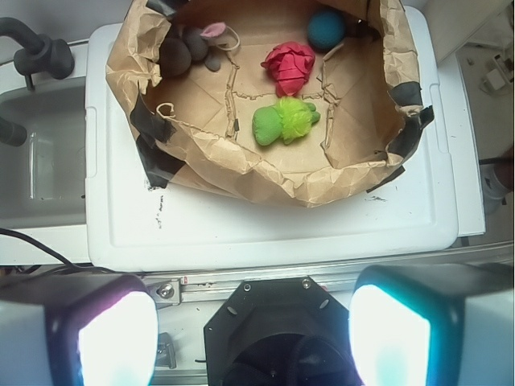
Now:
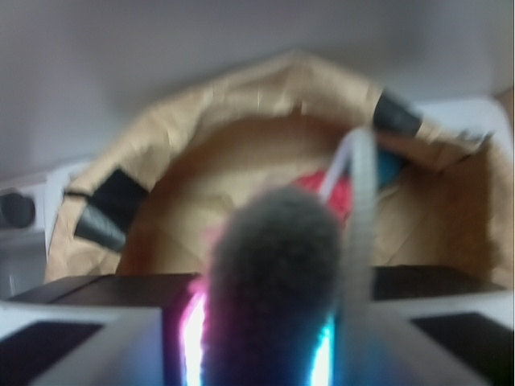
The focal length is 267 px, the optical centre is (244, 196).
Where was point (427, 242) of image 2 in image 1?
[365, 92]
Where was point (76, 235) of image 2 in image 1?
[146, 5]
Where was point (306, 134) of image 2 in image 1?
[286, 12]
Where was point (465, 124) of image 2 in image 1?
hidden
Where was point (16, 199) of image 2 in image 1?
[64, 51]
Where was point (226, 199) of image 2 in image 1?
[227, 54]
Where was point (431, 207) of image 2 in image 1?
[368, 69]
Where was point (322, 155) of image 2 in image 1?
[296, 30]
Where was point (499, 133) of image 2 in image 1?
[421, 31]
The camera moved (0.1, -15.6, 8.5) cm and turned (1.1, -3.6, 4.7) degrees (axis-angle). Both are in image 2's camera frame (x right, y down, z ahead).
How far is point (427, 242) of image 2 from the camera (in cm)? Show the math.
Match in image 1: (365, 92)
Lens distortion: too large to triangulate
Depth: about 19.5 cm
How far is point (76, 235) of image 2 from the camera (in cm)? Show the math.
Match in image 1: (146, 5)
Lens distortion: too large to triangulate
Depth: about 11.8 cm
